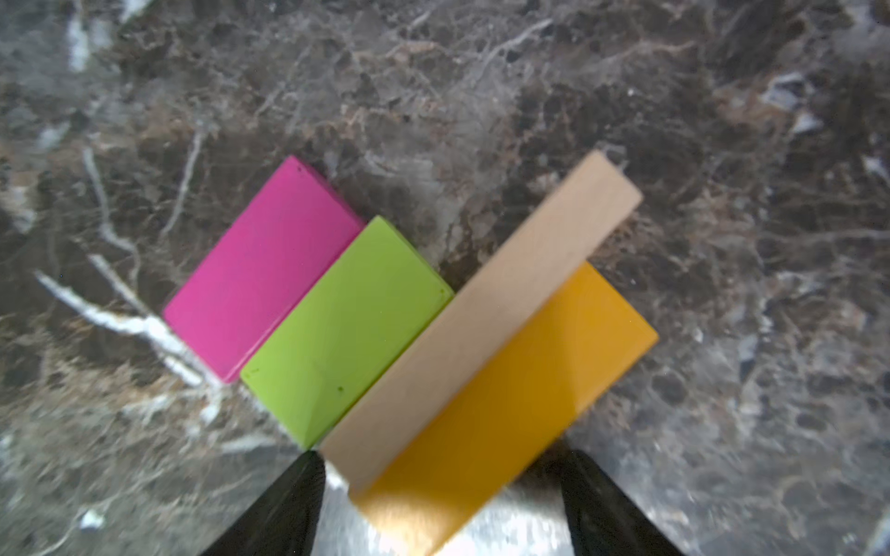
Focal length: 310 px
Input: Should the jaws be shifted right to match up with the amber block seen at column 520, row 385?
[A] Yes
[B] No
Output: A
Input: Please tell me the depth of the amber block as seen from the camera.
[A] 3.3 in
[B] 1.6 in
[C] 6.9 in
Output: A
